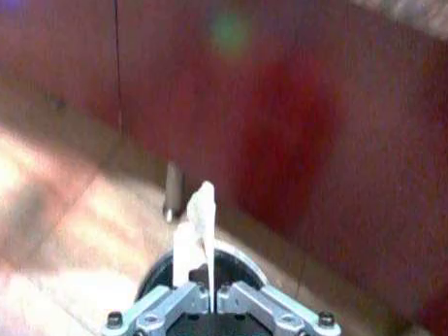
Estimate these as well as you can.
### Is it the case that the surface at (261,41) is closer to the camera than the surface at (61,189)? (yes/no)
Yes

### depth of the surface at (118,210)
I'd say 0.849 m.

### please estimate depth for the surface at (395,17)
I'd estimate 0.379 m.

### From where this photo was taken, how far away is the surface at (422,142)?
Roughly 0.453 m from the viewpoint.

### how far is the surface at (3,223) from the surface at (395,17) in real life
The distance is about 0.881 m.

